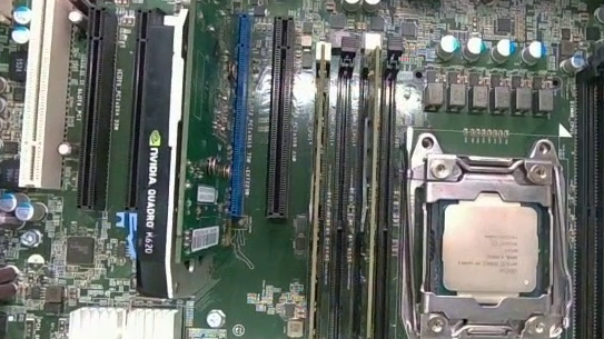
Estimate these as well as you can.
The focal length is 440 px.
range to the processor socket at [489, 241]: 20 cm.
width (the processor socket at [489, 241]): 4 cm.
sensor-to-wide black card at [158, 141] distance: 13 cm.
